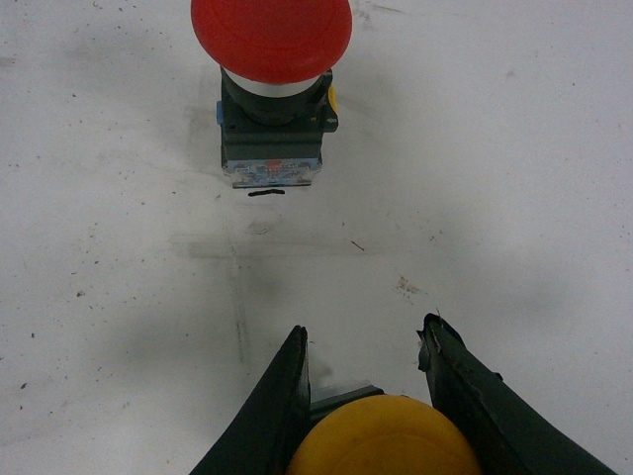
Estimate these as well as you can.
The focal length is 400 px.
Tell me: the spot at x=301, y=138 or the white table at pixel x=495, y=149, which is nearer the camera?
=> spot at x=301, y=138
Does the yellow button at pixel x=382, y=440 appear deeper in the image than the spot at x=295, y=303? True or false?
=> False.
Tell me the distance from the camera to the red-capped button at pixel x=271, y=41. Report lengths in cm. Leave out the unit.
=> 9.1
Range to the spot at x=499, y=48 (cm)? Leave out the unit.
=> 20.4
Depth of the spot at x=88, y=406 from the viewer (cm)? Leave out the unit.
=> 13.5
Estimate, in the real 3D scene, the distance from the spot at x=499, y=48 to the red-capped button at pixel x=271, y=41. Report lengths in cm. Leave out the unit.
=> 16.4
